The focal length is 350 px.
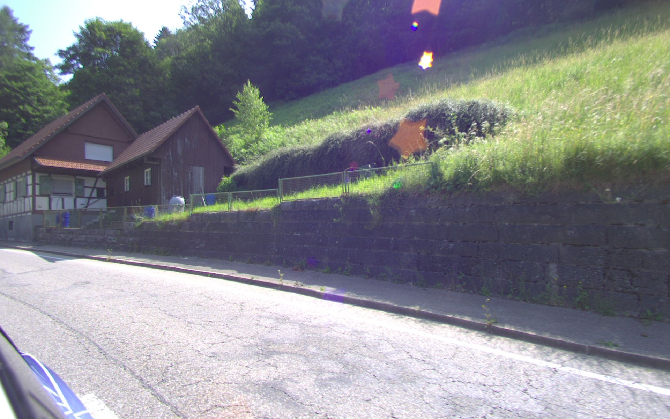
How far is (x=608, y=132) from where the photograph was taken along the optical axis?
521cm

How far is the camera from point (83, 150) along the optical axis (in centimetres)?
2112

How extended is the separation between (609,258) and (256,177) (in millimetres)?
13396

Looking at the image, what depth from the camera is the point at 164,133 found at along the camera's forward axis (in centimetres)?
1600

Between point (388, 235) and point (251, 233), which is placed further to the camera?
point (251, 233)

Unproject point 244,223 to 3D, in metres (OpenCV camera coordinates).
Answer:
(-2.53, 0.43, 10.36)

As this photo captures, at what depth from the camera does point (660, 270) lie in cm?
447

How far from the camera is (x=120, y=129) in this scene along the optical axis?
2298cm

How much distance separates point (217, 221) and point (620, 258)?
9.86 m

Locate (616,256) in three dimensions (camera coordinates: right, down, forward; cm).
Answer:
(391, 64, 474)

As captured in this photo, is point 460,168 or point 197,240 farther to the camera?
point 197,240

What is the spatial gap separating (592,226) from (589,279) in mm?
745

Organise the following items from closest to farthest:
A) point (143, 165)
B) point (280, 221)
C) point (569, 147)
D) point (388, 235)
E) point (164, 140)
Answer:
point (569, 147), point (388, 235), point (280, 221), point (164, 140), point (143, 165)

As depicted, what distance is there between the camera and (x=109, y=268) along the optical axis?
33.7ft

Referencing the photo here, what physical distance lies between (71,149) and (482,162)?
2315 cm

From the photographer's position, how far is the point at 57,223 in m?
18.2

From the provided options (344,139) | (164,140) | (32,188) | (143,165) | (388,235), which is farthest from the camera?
(32,188)

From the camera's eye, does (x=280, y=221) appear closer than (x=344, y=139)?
Yes

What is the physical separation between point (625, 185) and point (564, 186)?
2.34 ft

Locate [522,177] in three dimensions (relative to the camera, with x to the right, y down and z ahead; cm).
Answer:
(317, -49, 575)

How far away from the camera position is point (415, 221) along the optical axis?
22.8ft

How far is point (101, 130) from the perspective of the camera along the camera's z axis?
72.1 feet

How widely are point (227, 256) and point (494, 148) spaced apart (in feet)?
25.0
